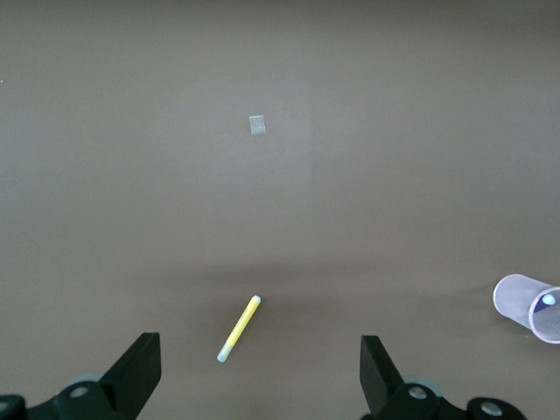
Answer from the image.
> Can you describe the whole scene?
A yellow pen with pale ends lies on a plain grey-brown surface, in front of two black gripper fingers. At the right edge, a pale pinkish cup is tipped on its side with a dark item inside. A small whitish square sits farther back on the surface.
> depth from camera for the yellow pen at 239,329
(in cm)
Approx. 58.5 cm
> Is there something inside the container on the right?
Yes, there is a dark item with a light blue end inside it.
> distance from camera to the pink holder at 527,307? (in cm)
Approx. 52.4 cm
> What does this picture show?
It shows a yellow pen and a pale cup on a plain grey-brown surface, with two black gripper fingers at the bottom edge.
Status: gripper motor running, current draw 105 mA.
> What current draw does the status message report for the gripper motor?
The gripper motor's current draw is 105 mA.
